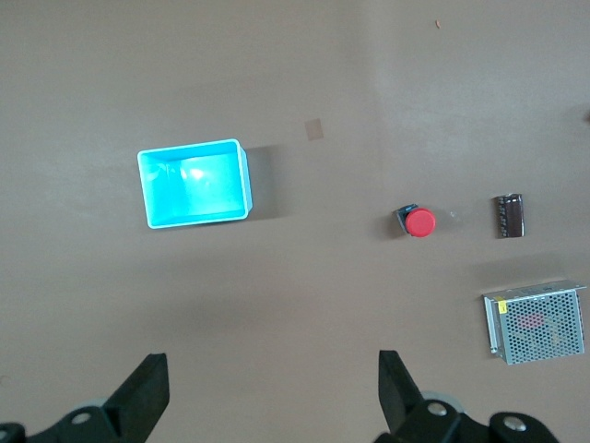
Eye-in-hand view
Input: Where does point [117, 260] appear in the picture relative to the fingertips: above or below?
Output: above
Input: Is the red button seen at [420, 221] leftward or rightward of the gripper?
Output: right
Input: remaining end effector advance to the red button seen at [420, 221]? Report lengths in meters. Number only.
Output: 0.310
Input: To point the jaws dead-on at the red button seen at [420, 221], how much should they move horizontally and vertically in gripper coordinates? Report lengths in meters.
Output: right: 0.171, then up: 0.040
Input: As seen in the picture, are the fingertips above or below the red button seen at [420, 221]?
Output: below
